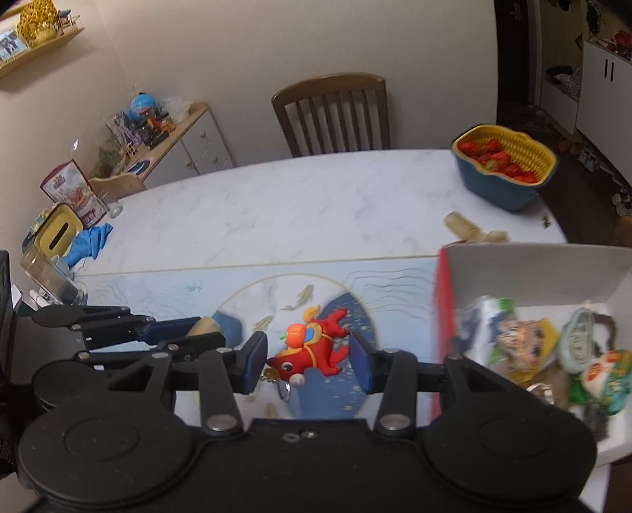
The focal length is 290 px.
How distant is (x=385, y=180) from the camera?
0.52 meters

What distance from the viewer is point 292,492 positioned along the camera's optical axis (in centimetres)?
3.9

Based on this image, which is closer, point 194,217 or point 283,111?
point 194,217

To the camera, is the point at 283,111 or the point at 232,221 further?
the point at 283,111

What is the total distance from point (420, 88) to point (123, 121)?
4.261 feet

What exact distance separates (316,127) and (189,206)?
0.77 metres

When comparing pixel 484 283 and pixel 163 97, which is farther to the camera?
pixel 163 97

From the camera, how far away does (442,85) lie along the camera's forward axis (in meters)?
0.97

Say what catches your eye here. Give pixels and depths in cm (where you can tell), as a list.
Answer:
- red fish keychain (316, 349)
- wooden chair (334, 115): 112.1 cm
- blue basket (506, 193): 36.3 cm
- crumpled blue cloth (90, 245): 63.5 cm
- yellow tissue box (58, 233): 63.7 cm
- red cardboard box (525, 272): 25.6 cm

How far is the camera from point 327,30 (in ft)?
2.83

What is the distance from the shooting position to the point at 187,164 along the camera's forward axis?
1029 millimetres

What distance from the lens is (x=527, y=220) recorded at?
1.242ft

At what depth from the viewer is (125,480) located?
3.3 centimetres

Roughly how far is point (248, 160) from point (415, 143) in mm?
822

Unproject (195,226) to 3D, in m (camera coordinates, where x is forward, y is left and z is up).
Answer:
(0.577, 0.238, 0.090)

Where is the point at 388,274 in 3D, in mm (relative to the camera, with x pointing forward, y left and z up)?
(389, -107, -7)

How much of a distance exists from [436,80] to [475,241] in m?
0.98

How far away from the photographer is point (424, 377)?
0.09 metres
